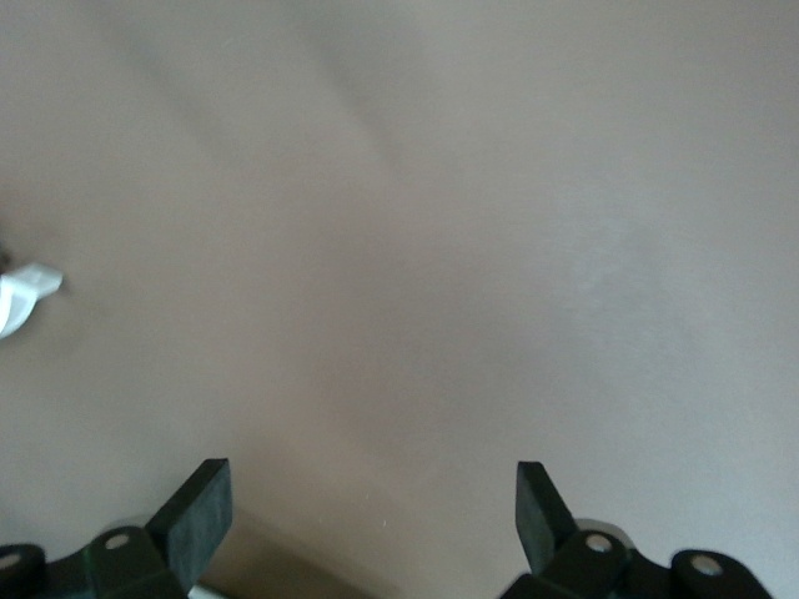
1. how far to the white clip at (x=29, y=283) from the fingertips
12.0 inches
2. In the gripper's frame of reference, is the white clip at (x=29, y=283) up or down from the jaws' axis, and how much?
up: 2.4 inches
